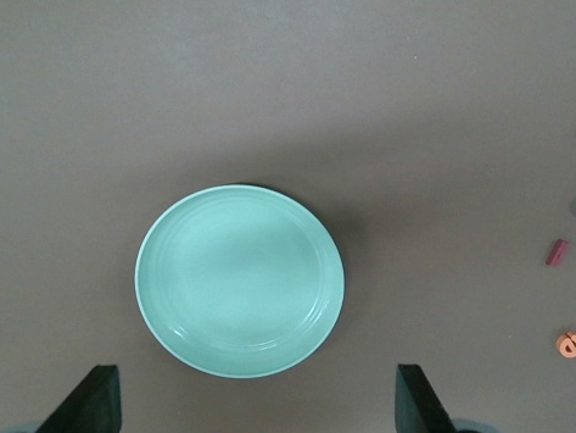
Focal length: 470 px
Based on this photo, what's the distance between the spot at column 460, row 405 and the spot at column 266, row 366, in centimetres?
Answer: Approximately 22.2 centimetres.
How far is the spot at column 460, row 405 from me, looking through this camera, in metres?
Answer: The spot at column 460, row 405 sits about 0.520 metres away.
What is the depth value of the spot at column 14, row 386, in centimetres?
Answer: Estimated at 50.3 centimetres.
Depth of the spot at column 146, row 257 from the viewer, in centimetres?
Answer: Its depth is about 44.6 centimetres.
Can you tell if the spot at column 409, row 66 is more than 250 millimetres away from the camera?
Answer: Yep.
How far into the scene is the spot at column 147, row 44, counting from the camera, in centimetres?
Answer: It's 41.1 centimetres away.
